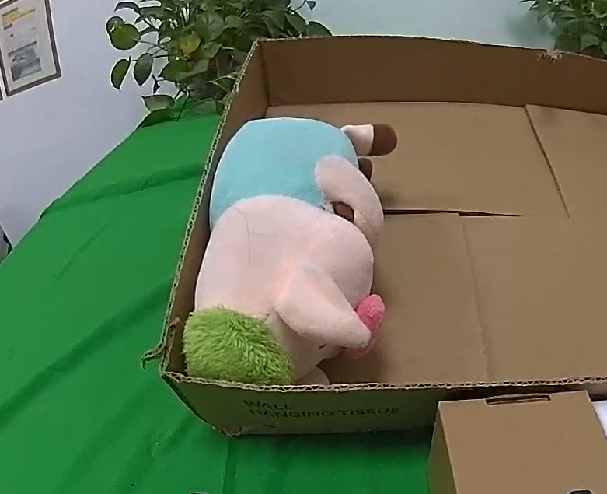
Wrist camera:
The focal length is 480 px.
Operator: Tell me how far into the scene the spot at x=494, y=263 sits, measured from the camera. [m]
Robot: 0.320 meters
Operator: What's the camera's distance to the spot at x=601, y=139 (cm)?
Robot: 41.6 centimeters
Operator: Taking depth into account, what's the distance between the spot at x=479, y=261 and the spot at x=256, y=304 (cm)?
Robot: 18.0 centimeters
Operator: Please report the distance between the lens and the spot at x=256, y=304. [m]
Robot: 0.215 meters
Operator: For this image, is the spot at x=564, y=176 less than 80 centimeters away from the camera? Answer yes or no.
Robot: Yes
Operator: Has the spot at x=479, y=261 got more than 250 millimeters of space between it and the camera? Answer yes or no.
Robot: Yes
